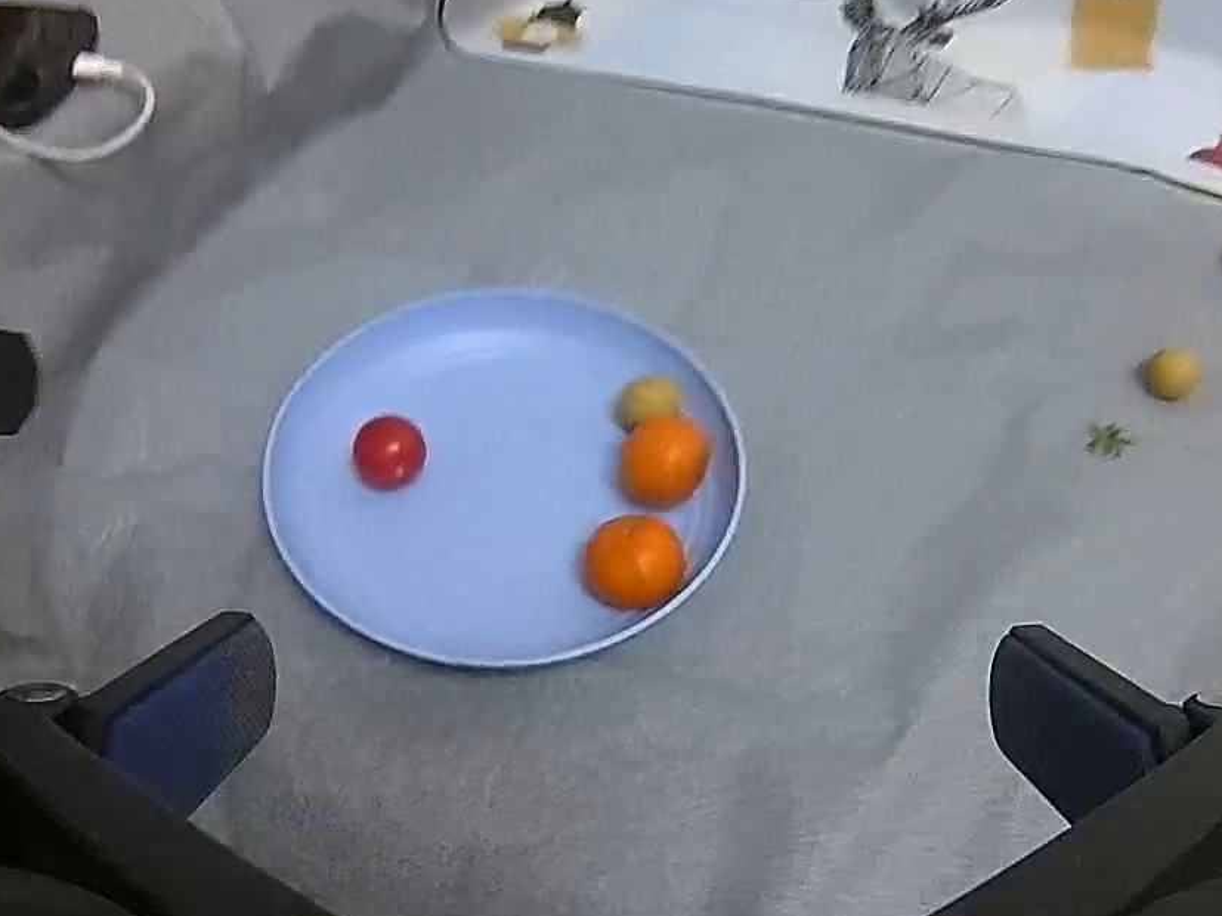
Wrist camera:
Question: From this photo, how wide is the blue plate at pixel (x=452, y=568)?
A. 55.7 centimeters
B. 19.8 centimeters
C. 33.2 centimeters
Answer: B. 19.8 centimeters

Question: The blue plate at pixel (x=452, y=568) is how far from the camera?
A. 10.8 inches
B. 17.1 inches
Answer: B. 17.1 inches

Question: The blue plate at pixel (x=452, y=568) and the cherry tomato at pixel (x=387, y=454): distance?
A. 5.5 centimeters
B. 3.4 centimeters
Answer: A. 5.5 centimeters

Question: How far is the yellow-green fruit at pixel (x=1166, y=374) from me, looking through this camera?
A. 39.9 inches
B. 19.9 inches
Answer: B. 19.9 inches

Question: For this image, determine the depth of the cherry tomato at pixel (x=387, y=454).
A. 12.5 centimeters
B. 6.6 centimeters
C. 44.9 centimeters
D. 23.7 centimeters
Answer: C. 44.9 centimeters

